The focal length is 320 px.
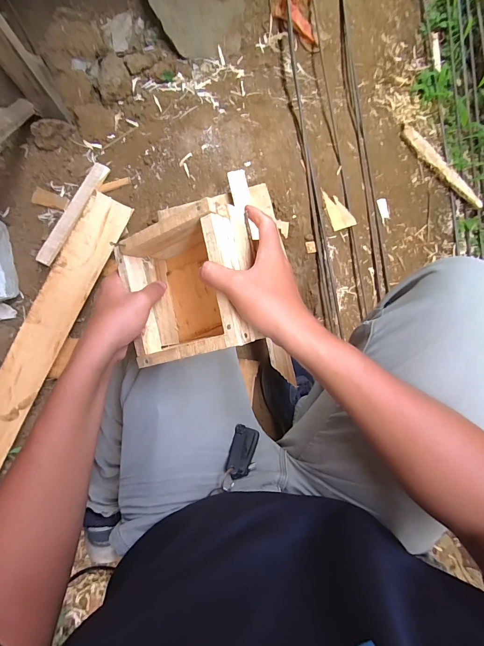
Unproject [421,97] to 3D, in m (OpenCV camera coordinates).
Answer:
(0.519, -0.651, 0.931)

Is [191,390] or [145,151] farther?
[145,151]

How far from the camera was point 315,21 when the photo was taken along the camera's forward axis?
890 mm

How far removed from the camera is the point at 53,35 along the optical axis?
80.1cm

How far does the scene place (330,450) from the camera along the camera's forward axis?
0.410 metres

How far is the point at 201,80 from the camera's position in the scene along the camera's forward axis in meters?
0.813

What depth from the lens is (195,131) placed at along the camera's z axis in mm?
755

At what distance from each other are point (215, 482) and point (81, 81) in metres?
0.961

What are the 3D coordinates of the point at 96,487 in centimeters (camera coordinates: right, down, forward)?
(-25.1, 28.3, 55.4)

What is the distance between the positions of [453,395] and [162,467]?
343 millimetres

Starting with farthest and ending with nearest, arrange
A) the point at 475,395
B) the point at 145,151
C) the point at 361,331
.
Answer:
1. the point at 145,151
2. the point at 361,331
3. the point at 475,395

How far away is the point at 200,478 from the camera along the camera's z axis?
0.417 metres

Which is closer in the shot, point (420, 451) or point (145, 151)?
point (420, 451)

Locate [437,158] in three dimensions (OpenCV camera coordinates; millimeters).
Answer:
(523, -440, 861)

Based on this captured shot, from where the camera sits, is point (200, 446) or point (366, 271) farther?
point (366, 271)

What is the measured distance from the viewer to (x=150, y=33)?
0.869 meters

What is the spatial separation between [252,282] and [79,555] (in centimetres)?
81.4

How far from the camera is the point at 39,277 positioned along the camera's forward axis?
80.6cm

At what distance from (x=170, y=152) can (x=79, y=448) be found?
2.248 feet

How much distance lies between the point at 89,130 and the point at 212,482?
0.859 metres

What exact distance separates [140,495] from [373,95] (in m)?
1.128

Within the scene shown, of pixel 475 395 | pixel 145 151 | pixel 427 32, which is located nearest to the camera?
pixel 475 395

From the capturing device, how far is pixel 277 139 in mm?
782
